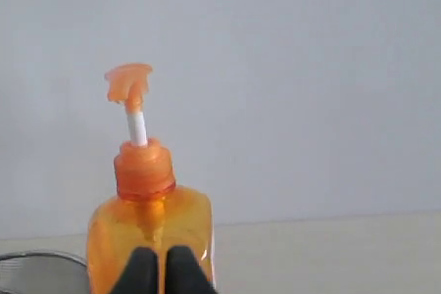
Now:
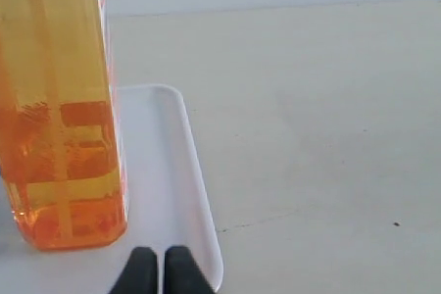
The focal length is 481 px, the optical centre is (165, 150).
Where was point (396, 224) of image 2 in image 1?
out of view
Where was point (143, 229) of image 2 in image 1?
out of view
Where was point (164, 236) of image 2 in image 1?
out of view
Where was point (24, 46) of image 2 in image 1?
out of view
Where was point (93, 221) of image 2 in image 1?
out of view
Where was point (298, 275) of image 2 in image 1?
out of view
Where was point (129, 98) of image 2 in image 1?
out of view
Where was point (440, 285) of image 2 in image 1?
out of view
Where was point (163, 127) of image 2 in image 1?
out of view
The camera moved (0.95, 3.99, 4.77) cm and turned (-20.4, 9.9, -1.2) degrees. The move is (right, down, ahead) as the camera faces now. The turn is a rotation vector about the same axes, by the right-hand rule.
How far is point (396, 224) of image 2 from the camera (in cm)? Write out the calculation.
Same point in image 1: out of view, so can't triangulate
Depth ≈ 34.1 cm
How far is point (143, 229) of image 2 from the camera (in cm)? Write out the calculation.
Same point in image 1: out of view, so can't triangulate
Depth ≈ 34.9 cm
